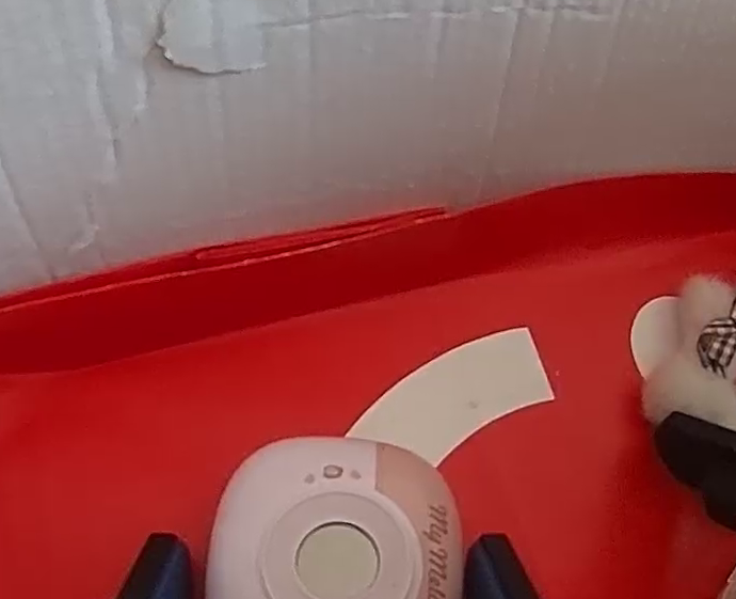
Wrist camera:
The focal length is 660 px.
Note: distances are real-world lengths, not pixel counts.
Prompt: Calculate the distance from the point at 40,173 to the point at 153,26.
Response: It's about 3.3 centimeters.

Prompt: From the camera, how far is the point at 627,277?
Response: About 17.2 centimeters from the camera.

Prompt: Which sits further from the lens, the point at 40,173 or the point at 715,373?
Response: The point at 715,373 is the more distant one.

